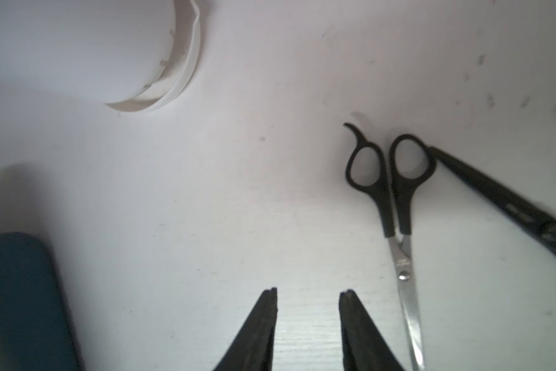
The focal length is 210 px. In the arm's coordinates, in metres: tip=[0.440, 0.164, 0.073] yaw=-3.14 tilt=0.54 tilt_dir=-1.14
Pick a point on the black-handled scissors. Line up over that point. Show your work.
Black-handled scissors: pixel (405, 185)
Spot straight below the gripper: (325, 257)
Error right in the image ≈ 0.052 m
Error up in the image ≈ 0.048 m
Image right, in the arm's axes = (cos(yaw), sin(yaw)) = (cos(-3.14), sin(-3.14)) = (-1.000, -0.002)
Image up, in the arm's axes = (-sin(yaw), cos(yaw)) = (0.002, -1.000)
Move = error right * image right + error up * image up = 0.052 * (-1.000, -0.002) + 0.048 * (0.002, -1.000) = (-0.052, -0.048) m
Target = tip + move = (0.440, 0.164) + (-0.052, -0.048) = (0.388, 0.116) m
Distance to move = sqrt((-0.052)^2 + (-0.048)^2) = 0.071 m
Lined up before moving (within 0.02 m)? 0.071 >= 0.02, so no
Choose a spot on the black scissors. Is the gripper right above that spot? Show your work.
Black scissors: pixel (536, 224)
Spot straight below the gripper: (325, 257)
Error right in the image ≈ 0.120 m
Error up in the image ≈ 0.029 m
Image right, in the arm's axes = (cos(yaw), sin(yaw)) = (cos(-3.14), sin(-3.14)) = (-1.000, -0.002)
Image up, in the arm's axes = (-sin(yaw), cos(yaw)) = (0.002, -1.000)
Move = error right * image right + error up * image up = 0.120 * (-1.000, -0.002) + 0.029 * (0.002, -1.000) = (-0.120, -0.029) m
Target = tip + move = (0.440, 0.164) + (-0.120, -0.029) = (0.320, 0.135) m
Distance to move = sqrt((-0.120)^2 + (-0.029)^2) = 0.123 m
Lined up (within 0.02 m)? 0.123 >= 0.02, so no
